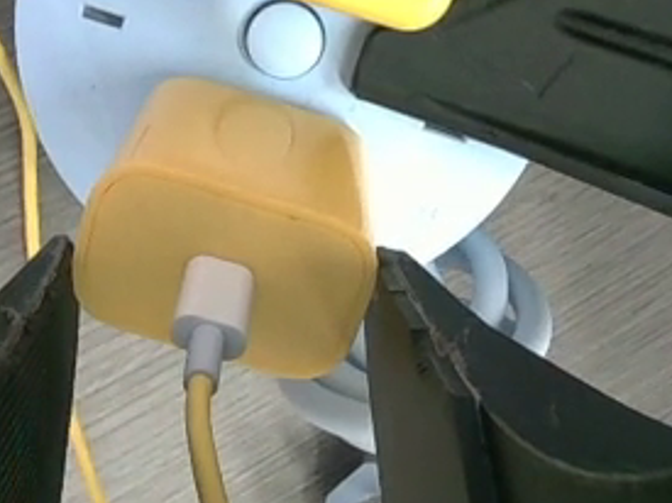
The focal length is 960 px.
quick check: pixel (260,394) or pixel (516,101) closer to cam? The nearer one is pixel (516,101).
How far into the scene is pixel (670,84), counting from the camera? Close to 16.0 cm.
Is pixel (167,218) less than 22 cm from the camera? Yep
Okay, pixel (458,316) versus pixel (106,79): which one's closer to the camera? Pixel (458,316) is in front.
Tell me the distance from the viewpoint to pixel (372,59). 16.4 cm.
